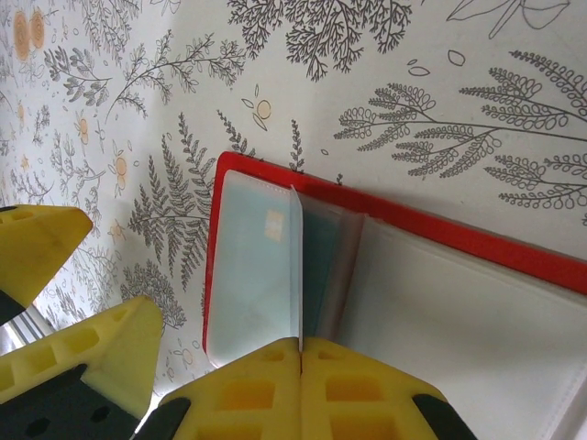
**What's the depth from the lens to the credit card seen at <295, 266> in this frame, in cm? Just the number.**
12.7

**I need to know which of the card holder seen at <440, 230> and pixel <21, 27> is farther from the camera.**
pixel <21, 27>

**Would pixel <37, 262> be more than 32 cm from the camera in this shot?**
no

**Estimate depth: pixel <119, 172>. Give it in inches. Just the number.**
8.8

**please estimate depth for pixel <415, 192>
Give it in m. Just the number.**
0.108

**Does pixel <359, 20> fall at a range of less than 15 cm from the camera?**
yes

